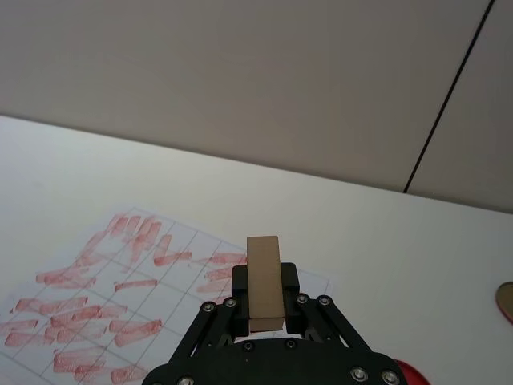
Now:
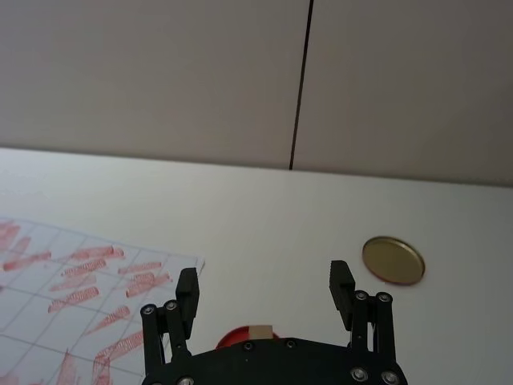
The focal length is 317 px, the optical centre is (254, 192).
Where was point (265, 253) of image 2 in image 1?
[394, 282]
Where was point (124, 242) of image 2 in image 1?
hidden
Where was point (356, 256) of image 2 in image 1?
[490, 299]
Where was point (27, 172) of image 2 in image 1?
[158, 168]
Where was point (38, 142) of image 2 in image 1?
[163, 139]
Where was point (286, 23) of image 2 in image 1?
[446, 50]
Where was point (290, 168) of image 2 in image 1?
[405, 190]
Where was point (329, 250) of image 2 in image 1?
[459, 289]
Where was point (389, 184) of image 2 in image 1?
out of view
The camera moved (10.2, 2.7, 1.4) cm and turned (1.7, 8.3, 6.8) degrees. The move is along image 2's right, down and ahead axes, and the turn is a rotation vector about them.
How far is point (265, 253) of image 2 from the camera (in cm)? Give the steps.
In image 1: (394, 282)
Lens distortion: small
With the camera's turn undone = (394, 282) rotated by (-1.7, -8.3, -6.8) degrees = (353, 273)
Disparity in x = 353 - 265 = 88 px
Pixels from centre = 353 - 254 = 99 px
Depth = (focal length * move right - pixels from centre * move ahead) / disparity = (317 * 10.2 - 99 * 1.4) / 88 = (3233.4 - 138.6) / 88 = 3094.8 / 88 = 35.2 cm
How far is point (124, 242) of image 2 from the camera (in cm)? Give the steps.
In image 1: hidden, so can't triangulate
Depth by eye ~ 35.0 cm
